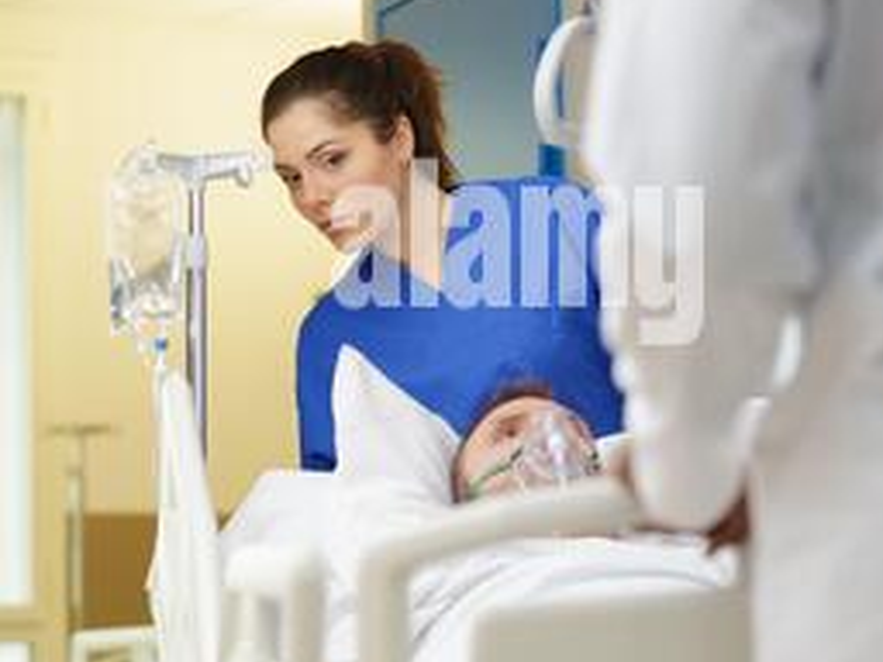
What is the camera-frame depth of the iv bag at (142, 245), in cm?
332.4
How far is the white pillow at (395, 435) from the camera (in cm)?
300.2
